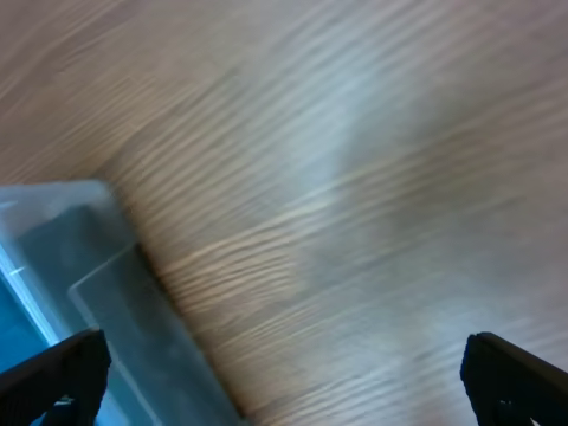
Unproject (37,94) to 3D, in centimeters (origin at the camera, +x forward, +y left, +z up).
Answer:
(35.9, 23.3, 11.2)

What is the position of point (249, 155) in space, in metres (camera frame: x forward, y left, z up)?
(0.325, 0.029, 0.049)

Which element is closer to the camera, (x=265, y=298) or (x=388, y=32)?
(x=388, y=32)

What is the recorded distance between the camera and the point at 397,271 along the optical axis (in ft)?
1.043

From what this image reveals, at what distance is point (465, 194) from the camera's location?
29.2cm

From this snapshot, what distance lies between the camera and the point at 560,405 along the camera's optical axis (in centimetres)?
6.2

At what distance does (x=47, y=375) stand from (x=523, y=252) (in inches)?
12.46

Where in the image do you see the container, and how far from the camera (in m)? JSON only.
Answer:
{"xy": [135, 320], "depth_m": 0.321}

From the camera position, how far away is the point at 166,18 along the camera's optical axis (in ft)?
1.031

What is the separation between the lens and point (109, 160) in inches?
14.07

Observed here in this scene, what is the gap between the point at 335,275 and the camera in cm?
33.1

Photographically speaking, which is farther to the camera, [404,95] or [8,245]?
[404,95]

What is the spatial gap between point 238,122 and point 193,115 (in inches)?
1.61

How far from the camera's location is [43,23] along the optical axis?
1.120 ft

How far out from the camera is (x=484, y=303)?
0.307m

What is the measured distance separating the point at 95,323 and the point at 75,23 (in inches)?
10.14

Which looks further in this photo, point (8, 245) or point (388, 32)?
point (388, 32)
